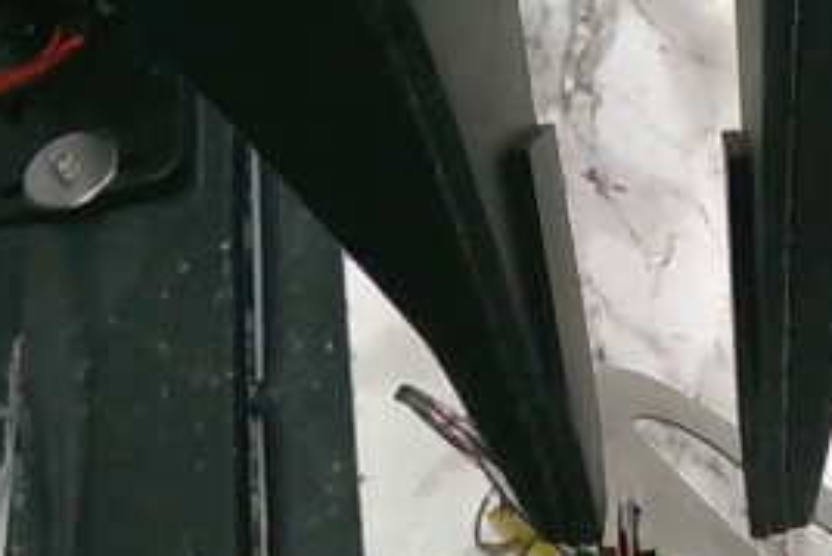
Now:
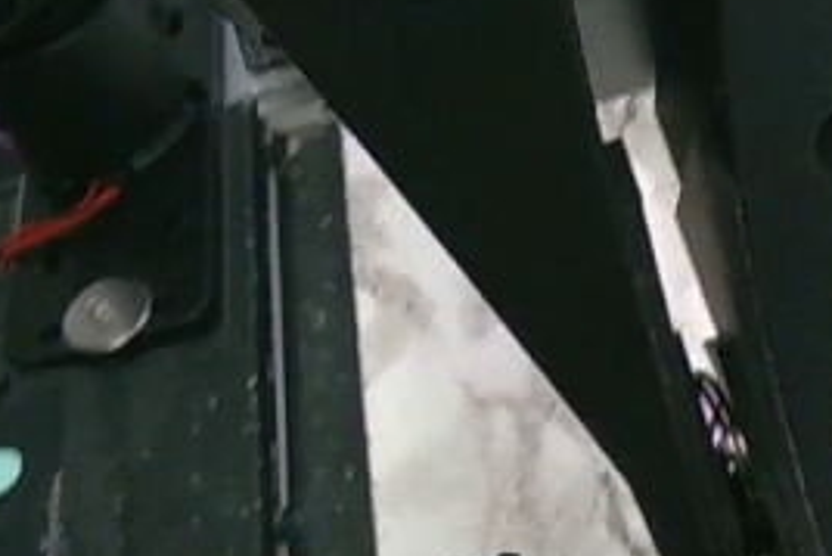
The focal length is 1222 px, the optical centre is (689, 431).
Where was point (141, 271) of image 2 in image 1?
[108, 126]
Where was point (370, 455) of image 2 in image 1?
[349, 325]
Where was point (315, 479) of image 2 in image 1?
[291, 351]
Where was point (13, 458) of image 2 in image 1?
out of view
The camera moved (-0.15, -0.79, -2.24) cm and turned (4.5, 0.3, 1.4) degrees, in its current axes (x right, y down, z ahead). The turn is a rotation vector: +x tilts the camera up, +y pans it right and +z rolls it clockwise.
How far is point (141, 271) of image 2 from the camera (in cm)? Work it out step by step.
In image 1: (108, 126)
Lens distortion: small
Corrected for the turn = (108, 126) rotated by (-4.5, -0.3, -1.4) degrees = (103, 240)
Disparity in x = 103 − 141 = -38 px
Pixels from centre = 103 − 689 = -586 px
Depth = (focal length × move right − pixels from centre × move ahead) / disparity = (1222 × (-0.15) − (-586) × (-2.24)) / (-38) = (-183.3 − 1312.64) / (-38) = -1495.94 / (-38) = 39.4 cm
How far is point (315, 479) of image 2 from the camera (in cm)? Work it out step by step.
In image 1: (291, 351)
Lens distortion: small
Corrected for the turn = (291, 351) rotated by (-4.5, -0.3, -1.4) degrees = (284, 457)
Disparity in x = 284 − 315 = -31 px
Pixels from centre = 284 − 689 = -405 px
Depth = (focal length × move right − pixels from centre × move ahead) / disparity = (1222 × (-0.15) − (-405) × (-2.24)) / (-31) = (-183.3 − 907.2) / (-31) = -1090.5 / (-31) = 35.2 cm
